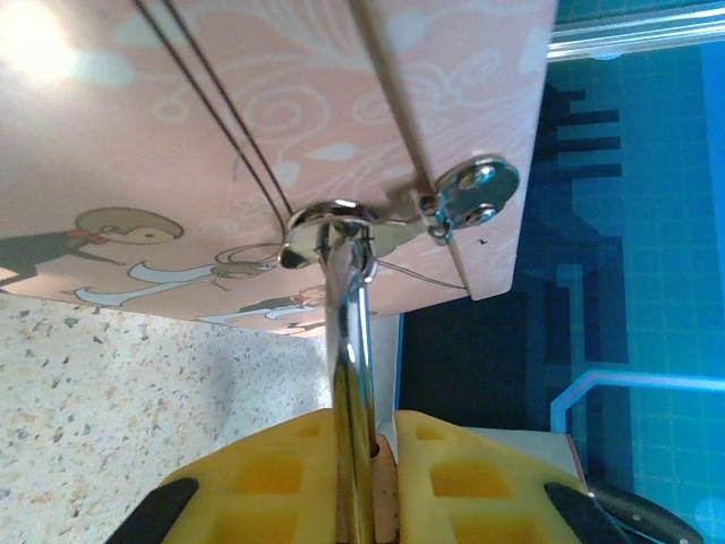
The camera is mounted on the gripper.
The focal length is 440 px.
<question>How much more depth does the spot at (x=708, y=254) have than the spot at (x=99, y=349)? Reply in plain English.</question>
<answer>I'd say 0.425 m.</answer>
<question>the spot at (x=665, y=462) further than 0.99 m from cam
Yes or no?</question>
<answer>no</answer>
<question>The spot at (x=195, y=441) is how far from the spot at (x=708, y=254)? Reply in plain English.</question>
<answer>That's roughly 0.656 m.</answer>
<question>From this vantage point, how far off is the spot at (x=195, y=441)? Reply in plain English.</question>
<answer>It's roughly 0.195 m from the lens.</answer>
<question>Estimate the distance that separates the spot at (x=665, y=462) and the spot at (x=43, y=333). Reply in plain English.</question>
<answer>About 0.657 m apart.</answer>
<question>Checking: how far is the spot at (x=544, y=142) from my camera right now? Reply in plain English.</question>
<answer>0.668 m from the camera.</answer>
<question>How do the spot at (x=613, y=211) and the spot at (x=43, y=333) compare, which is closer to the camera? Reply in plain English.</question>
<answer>Should be the spot at (x=43, y=333).</answer>
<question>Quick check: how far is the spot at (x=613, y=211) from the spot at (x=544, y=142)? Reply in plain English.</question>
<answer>Close to 0.145 m.</answer>
